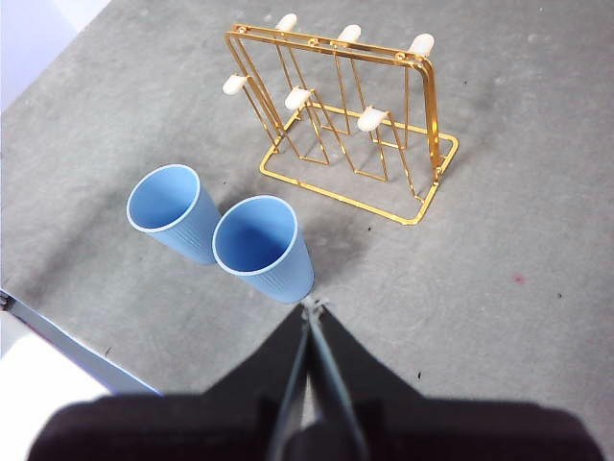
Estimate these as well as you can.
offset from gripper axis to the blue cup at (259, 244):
left 0.057 metres, down 0.105 metres
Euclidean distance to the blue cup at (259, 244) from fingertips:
0.321 metres
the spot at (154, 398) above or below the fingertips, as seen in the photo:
below
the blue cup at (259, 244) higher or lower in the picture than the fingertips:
higher
